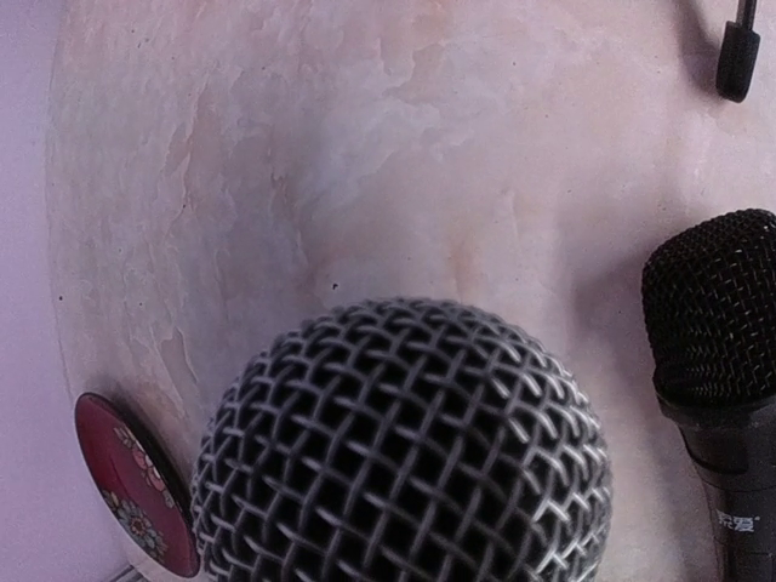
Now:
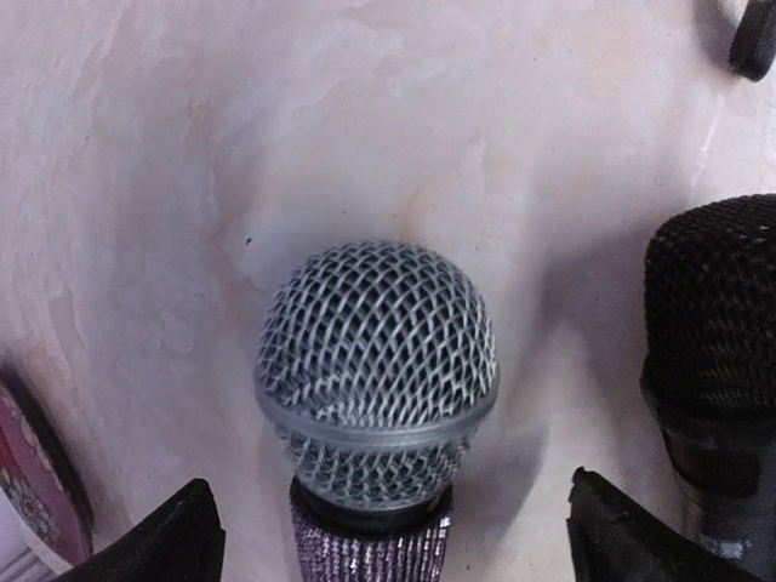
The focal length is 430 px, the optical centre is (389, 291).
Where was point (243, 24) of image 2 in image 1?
[306, 107]
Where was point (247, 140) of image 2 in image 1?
[325, 204]
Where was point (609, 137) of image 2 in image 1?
[615, 174]
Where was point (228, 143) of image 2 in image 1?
[309, 208]
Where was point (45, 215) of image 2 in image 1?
[151, 270]
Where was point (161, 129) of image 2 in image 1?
[250, 197]
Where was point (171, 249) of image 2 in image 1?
[270, 295]
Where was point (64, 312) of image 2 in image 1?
[175, 351]
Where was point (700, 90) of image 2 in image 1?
[691, 118]
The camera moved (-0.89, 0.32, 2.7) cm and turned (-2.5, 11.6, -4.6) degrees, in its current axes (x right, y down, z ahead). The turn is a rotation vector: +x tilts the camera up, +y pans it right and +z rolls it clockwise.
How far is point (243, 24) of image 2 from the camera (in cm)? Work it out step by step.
Same point in image 1: (306, 107)
Lens distortion: too large to triangulate
Depth ~ 10.6 cm
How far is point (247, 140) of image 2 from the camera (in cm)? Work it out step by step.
Same point in image 1: (325, 204)
Lens distortion: too large to triangulate
Depth ~ 11.4 cm
